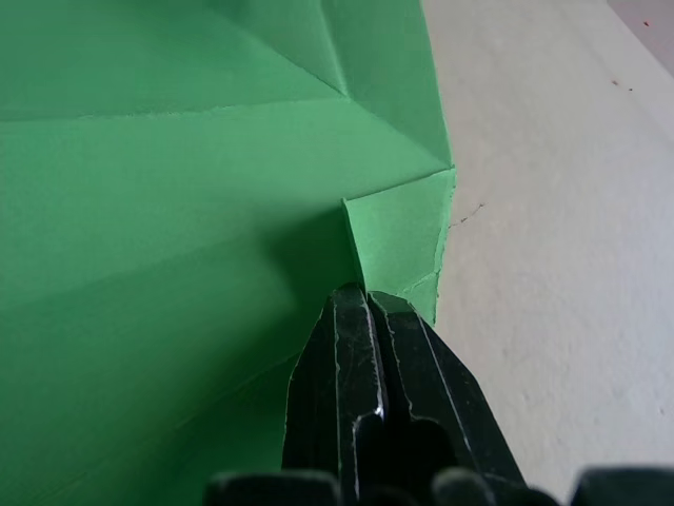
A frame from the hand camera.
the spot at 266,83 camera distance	12.4 cm.
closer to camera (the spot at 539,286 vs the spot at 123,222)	The spot at 123,222.
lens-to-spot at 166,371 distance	8.3 cm.
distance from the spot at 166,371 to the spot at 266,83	8.7 cm.
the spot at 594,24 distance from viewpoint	22.0 cm.
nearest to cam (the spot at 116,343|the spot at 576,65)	The spot at 116,343.
